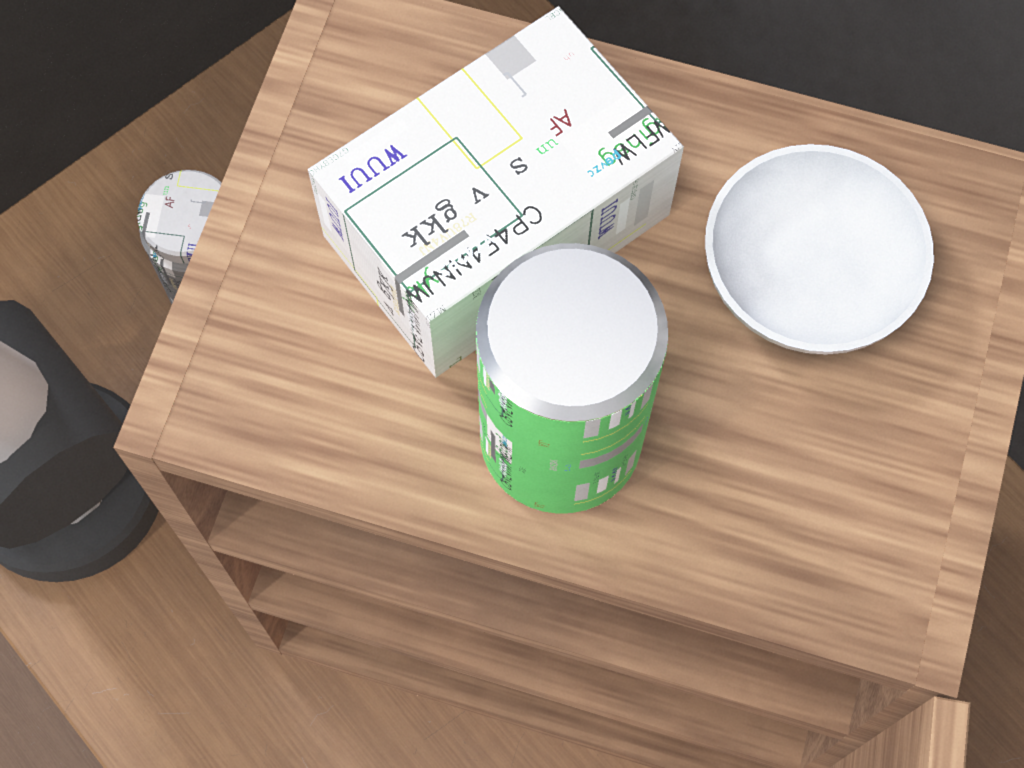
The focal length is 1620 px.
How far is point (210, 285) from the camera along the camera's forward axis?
2.265 ft

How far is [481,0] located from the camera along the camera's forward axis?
1228 mm

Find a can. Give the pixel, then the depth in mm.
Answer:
[567, 374], 547 mm

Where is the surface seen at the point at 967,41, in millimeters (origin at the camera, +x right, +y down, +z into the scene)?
(285, -215, 1017)

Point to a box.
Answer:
(493,181)

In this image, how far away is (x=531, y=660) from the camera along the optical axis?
2.963 feet

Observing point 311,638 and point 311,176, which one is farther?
point 311,638

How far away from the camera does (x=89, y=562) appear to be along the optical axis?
3.421ft

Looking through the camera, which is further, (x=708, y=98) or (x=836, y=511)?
(x=708, y=98)

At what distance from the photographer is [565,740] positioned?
103.2 centimetres

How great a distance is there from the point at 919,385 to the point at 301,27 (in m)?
0.316

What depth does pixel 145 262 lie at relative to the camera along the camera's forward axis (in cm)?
115.1

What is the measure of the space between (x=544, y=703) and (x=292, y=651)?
0.539ft

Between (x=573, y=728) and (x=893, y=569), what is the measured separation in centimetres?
41.5

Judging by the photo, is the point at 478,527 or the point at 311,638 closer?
the point at 478,527

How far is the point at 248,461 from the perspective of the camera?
664 mm

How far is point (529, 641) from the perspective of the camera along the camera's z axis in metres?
0.779

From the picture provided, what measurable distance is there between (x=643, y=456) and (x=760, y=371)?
0.062m

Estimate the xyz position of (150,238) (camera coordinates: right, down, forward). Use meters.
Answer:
(-0.222, -0.089, 0.998)
